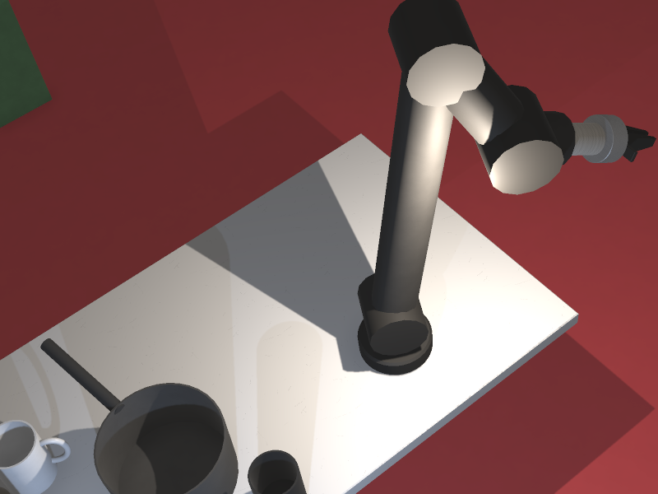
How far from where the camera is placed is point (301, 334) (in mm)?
1700

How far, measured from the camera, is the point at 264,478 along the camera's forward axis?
59.26 inches

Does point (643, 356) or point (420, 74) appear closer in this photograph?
point (420, 74)

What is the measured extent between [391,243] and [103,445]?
53.7 centimetres

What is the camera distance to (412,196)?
133.7 cm

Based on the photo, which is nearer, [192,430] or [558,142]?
[558,142]

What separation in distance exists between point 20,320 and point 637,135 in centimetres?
193.2

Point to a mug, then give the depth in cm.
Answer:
[34,464], 151.7 cm

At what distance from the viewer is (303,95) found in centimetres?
320.3

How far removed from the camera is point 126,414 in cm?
154.2

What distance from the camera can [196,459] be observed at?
5.143 feet

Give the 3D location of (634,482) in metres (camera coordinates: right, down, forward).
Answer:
(0.697, 0.537, 2.257)

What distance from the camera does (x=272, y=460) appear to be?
4.855 ft

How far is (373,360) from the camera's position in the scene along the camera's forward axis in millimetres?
1613

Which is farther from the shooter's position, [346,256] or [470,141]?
[470,141]

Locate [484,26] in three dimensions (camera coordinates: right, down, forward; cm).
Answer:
(52.2, -73.6, 331.4)

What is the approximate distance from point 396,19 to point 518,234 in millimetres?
1630

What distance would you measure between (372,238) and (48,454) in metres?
0.675
